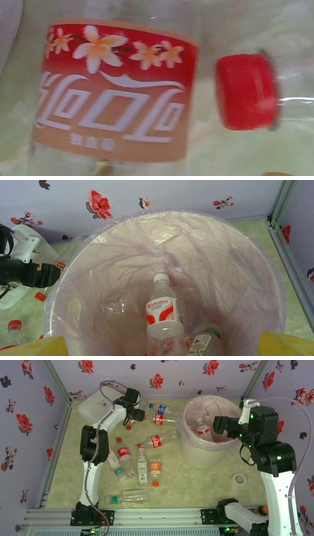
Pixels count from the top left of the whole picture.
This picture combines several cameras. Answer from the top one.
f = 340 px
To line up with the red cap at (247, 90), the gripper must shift right.
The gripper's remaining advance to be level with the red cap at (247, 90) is 3.4 centimetres.
